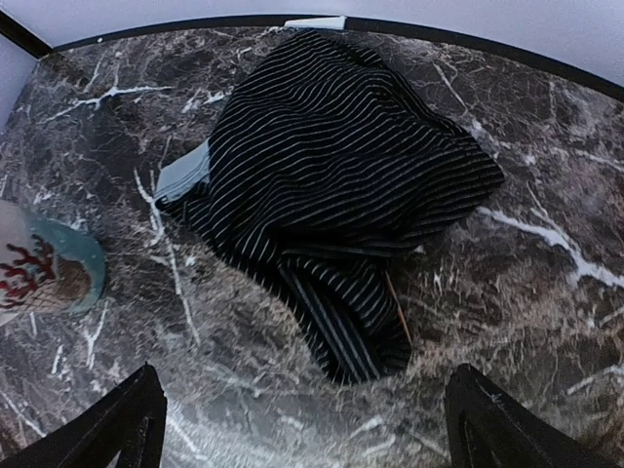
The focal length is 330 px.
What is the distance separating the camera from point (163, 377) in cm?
22.8

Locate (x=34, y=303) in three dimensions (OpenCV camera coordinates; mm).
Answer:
(-207, 54, 197)

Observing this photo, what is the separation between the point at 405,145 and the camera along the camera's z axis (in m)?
0.184

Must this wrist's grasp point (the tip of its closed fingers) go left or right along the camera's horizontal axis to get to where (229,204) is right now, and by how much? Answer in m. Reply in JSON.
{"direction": "left", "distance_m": 0.041}

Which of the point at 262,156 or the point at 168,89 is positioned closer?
the point at 262,156

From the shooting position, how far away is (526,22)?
186 mm

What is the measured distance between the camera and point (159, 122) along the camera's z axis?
0.283m

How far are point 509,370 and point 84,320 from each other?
0.348 meters

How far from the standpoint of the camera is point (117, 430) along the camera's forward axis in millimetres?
64

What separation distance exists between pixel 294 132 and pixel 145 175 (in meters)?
0.160

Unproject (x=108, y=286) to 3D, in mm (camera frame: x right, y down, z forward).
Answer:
(-173, 47, 262)

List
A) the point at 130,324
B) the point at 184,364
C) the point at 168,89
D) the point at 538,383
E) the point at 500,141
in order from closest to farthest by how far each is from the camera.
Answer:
the point at 538,383
the point at 500,141
the point at 184,364
the point at 130,324
the point at 168,89

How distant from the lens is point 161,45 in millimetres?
314

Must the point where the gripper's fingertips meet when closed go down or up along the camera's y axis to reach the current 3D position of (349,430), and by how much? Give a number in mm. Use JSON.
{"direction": "down", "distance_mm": 72}

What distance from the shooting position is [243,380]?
0.210 metres

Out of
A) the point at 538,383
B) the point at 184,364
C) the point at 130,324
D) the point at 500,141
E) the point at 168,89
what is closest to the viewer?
the point at 538,383

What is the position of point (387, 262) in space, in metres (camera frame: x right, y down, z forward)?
(0.051, 0.017, 0.196)

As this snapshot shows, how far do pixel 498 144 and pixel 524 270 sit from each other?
0.085 m

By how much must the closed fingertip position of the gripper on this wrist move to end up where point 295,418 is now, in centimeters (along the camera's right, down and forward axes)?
(-0.5, 6.8, 10.2)

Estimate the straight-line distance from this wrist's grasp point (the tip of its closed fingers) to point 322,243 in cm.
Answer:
9.3

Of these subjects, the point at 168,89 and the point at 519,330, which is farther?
the point at 168,89

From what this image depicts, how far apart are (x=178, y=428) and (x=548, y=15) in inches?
16.74

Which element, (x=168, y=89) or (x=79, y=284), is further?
(x=168, y=89)

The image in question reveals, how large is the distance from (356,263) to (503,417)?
0.369 ft

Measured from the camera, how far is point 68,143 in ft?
1.081

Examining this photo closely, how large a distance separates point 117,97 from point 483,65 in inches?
14.33

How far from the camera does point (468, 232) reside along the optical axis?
0.190 m
